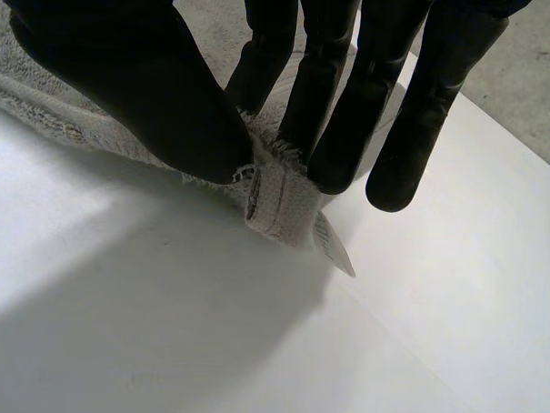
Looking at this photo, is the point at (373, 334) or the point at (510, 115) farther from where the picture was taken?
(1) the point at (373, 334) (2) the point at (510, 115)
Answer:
(2) the point at (510, 115)
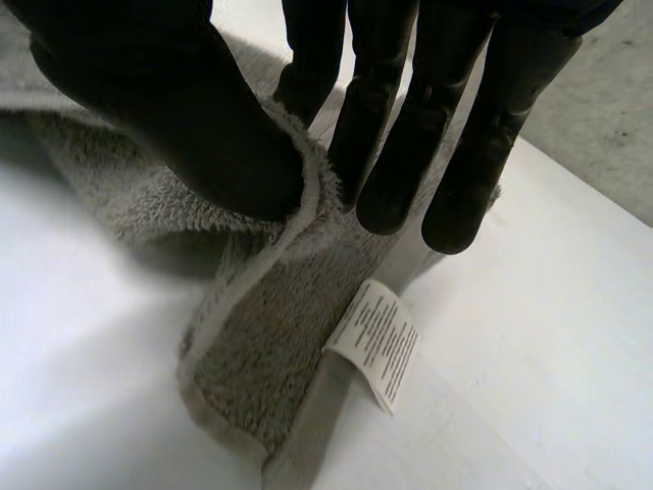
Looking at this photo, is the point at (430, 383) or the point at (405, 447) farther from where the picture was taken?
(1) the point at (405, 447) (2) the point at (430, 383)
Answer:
(2) the point at (430, 383)
